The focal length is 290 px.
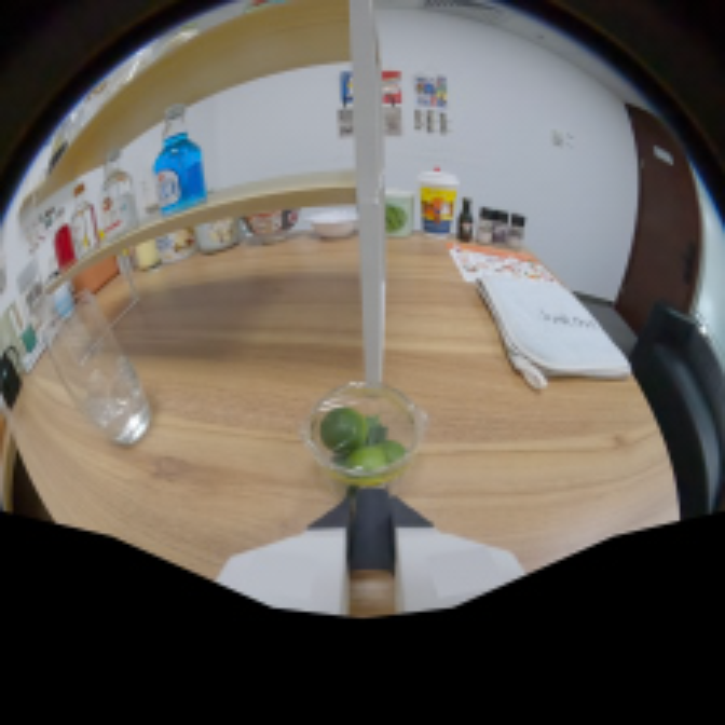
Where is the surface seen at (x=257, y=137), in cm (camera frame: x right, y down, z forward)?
(-72.8, -157.3, 135.6)

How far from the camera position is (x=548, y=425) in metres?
0.197

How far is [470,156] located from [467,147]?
0.075 meters

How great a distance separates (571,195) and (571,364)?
2187mm

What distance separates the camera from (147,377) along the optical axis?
25.3 cm

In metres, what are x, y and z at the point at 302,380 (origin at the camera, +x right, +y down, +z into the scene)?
(-0.053, 0.014, 0.246)

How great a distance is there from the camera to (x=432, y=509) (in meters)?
0.157

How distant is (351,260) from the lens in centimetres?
45.1

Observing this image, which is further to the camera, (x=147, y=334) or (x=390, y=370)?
(x=147, y=334)

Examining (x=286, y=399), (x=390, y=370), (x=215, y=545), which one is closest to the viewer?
(x=215, y=545)

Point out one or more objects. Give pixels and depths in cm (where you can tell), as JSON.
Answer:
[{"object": "shelf", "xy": [244, 202], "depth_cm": 13.1}, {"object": "small clear cup", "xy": [367, 435]}, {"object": "long pale rod", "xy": [370, 195], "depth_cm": 12.4}, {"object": "posters", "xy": [390, 101]}, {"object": "tall empty glass", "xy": [98, 377]}, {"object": "wooden table", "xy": [244, 470], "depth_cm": 17.9}]

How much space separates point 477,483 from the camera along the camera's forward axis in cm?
16.8

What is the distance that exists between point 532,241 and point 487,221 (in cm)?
169.8

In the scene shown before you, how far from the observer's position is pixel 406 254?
0.472 metres

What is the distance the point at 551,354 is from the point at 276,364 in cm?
27.0

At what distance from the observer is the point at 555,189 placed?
1373mm

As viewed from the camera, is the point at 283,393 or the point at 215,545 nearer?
the point at 215,545

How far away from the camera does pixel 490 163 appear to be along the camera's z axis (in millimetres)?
1373
